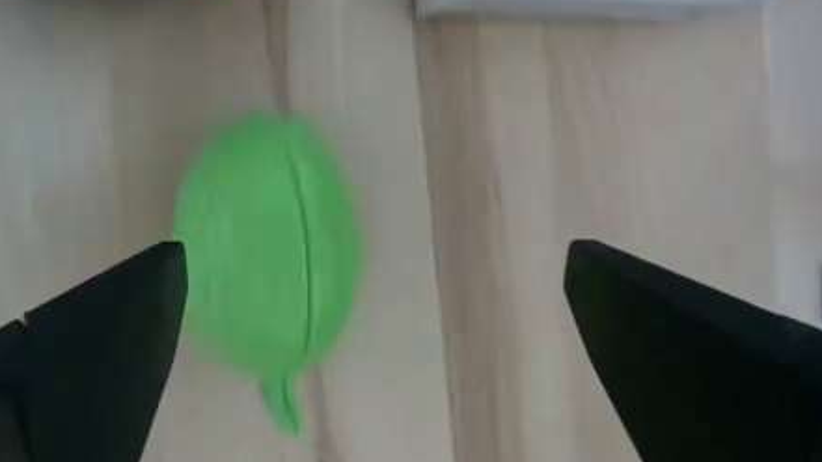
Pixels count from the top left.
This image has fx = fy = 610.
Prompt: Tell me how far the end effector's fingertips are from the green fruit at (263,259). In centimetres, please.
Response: 4.1

